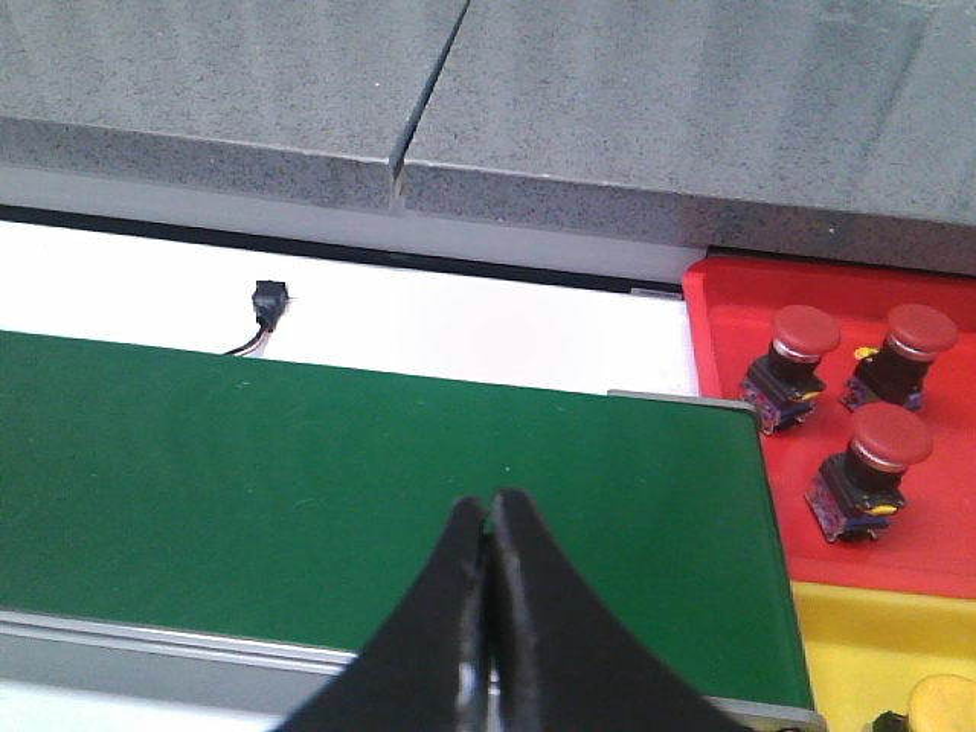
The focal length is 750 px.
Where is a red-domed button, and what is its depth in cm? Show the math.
Location: (804, 328)
Opposite edges: (773, 330), (839, 330)
Size in pixels = 839 − 773 = 66 px
Actual size ≈ 3.5 cm
Depth = focal length × actual size / size in pixels = 750 × 3.5 / 66 = 39.8 cm
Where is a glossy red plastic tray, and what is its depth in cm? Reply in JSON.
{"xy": [926, 552], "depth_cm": 40.8}
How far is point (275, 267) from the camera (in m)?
0.563
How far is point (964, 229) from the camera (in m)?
0.481
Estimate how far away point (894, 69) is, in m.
0.652
